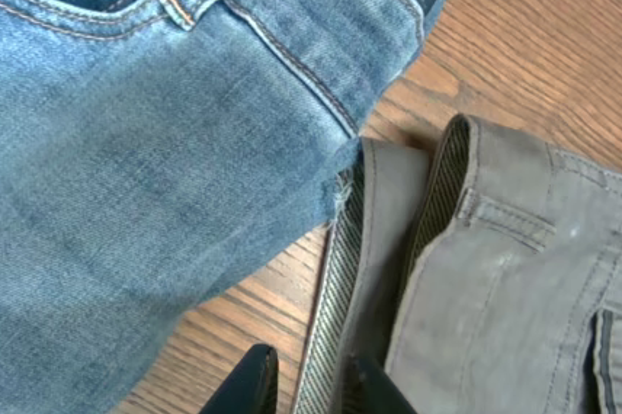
1. How far forward is the grey fabric at (584, 331), measured from the fingertips along where the gripper points? I need it in inches.
3.7
2. What's the left-right separation from the fingertips to the grey fabric at (584, 331)? I need it in inches. Use signs: + is left.
-4.8
